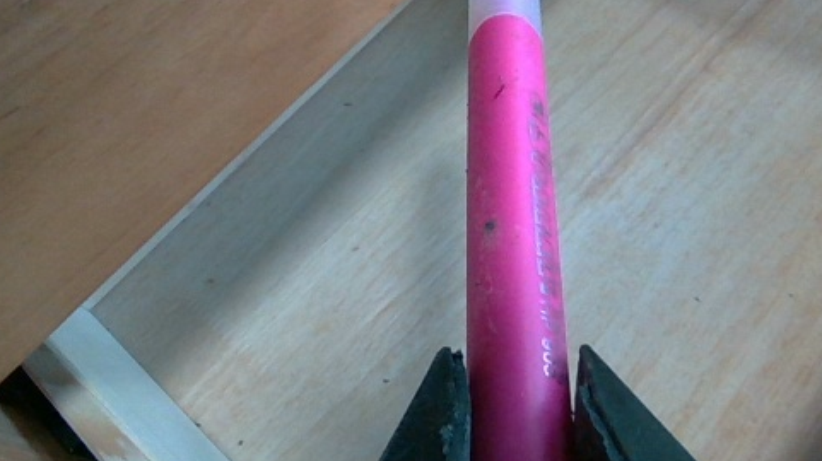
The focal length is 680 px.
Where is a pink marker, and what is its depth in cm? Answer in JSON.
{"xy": [516, 296], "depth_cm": 10.1}
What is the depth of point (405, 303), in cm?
26.5
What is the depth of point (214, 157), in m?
0.163
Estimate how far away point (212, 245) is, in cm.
28.5
